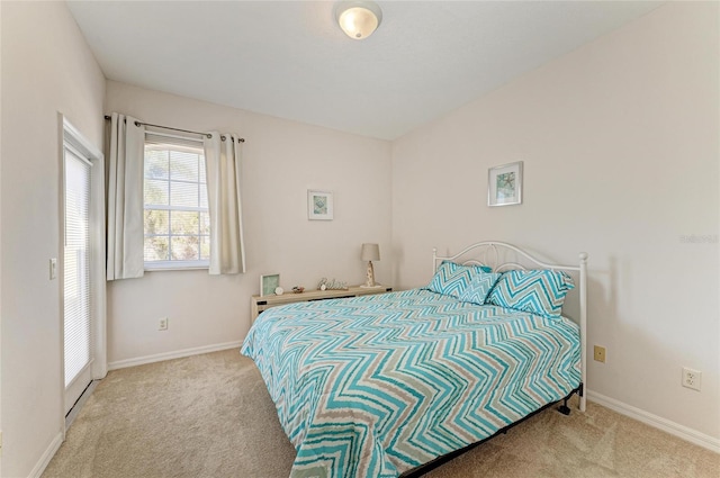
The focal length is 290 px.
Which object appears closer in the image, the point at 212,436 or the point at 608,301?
the point at 212,436

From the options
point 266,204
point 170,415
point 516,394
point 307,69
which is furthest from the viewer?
point 266,204

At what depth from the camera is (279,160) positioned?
11.6 feet

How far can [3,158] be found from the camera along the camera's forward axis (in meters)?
1.27

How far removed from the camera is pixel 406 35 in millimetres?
2100

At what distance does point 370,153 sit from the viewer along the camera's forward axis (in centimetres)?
420

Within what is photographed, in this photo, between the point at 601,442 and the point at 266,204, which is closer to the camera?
the point at 601,442

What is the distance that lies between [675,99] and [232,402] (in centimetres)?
358

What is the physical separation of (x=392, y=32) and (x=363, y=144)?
6.83ft

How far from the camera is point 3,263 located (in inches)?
49.8

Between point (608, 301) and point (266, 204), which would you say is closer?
point (608, 301)

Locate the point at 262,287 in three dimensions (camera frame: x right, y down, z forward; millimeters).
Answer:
(-1105, 549, 3350)

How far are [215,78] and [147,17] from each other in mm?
719

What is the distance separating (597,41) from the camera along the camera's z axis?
2158 millimetres

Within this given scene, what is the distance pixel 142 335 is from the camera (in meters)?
2.85

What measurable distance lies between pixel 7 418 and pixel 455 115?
12.9ft

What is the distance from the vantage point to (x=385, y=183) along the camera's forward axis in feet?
14.2

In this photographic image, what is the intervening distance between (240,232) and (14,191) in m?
1.86

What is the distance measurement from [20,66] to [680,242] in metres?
3.68

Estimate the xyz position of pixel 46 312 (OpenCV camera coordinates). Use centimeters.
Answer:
(-174, 41, 164)

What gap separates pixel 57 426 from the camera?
171 cm

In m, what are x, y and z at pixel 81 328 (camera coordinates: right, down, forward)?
(-2.22, 0.72, 2.35)

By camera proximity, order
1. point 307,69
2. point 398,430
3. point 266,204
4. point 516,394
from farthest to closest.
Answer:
point 266,204
point 307,69
point 516,394
point 398,430
